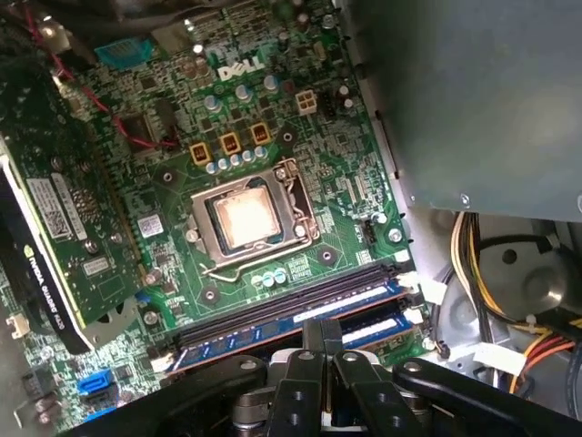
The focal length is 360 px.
Depth-wise, of the point at [304, 143] and the expansion card at [55, 237], the nearer is the expansion card at [55, 237].
Looking at the point at [530, 259] and the point at [105, 228], the camera sits closer to the point at [105, 228].
The depth of the bare processor socket at [244, 221] is 21.1 cm.
The expansion card at [55, 237] and the point at [105, 228] sit about 3.9 cm from each other.
The camera sees the point at [157, 23] at a depth of 15.8 cm.
The point at [21, 79] lies at roughly 16.2 cm from the camera.
The camera is separated from the point at [137, 95] by 20.9 cm.
The photo places the point at [244, 204] at a depth of 21.0 cm.
